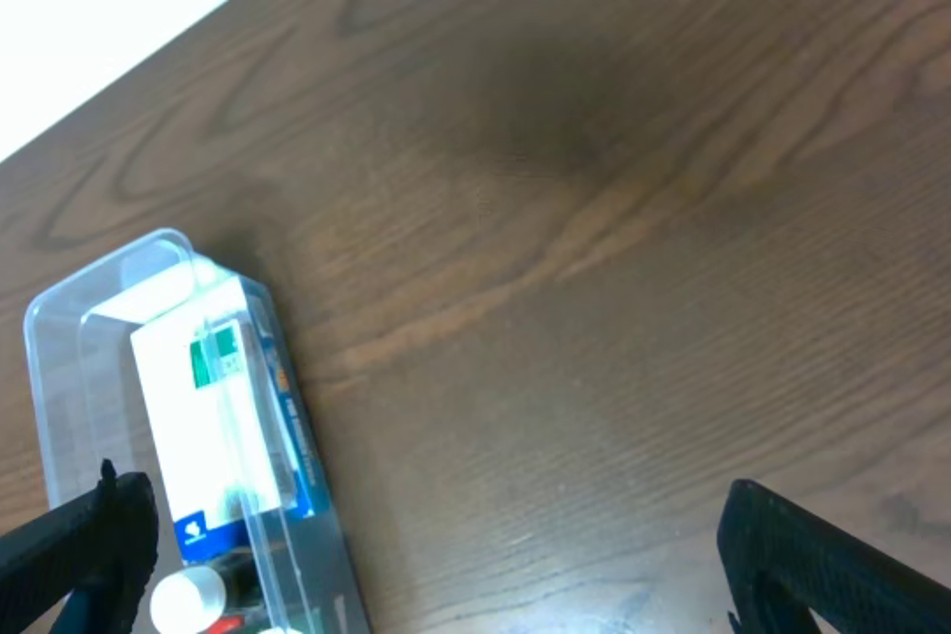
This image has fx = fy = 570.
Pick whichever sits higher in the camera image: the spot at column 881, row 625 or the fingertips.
the fingertips
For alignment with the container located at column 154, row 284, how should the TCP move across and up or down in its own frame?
18.8 cm to the left, 6.6 cm down
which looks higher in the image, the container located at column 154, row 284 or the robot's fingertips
the container located at column 154, row 284
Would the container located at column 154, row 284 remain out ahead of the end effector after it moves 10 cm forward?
yes
